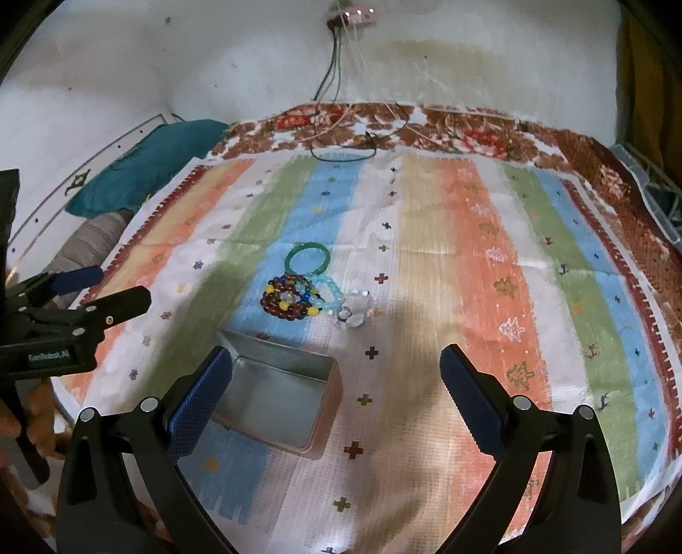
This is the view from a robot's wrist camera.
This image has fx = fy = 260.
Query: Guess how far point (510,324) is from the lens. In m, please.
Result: About 0.294 metres
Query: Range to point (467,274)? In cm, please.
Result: About 35.5 centimetres
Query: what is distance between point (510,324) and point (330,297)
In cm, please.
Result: About 25.1 centimetres
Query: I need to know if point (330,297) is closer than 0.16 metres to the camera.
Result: No
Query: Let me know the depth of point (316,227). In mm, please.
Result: About 462 millimetres
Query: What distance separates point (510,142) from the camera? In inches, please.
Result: About 24.8 inches
